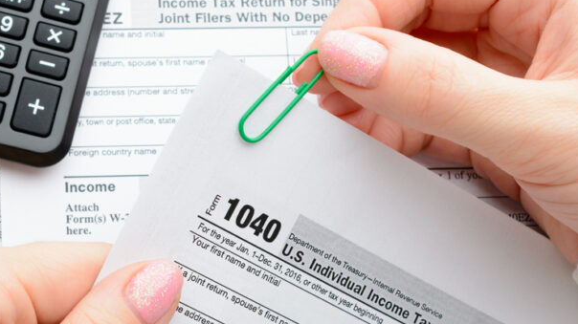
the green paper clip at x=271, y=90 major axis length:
1.1 inches
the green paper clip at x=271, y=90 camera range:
10.2 inches
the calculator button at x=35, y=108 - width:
0.4 inches
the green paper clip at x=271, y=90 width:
0.3 inches
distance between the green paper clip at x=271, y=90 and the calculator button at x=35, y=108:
2.7 inches
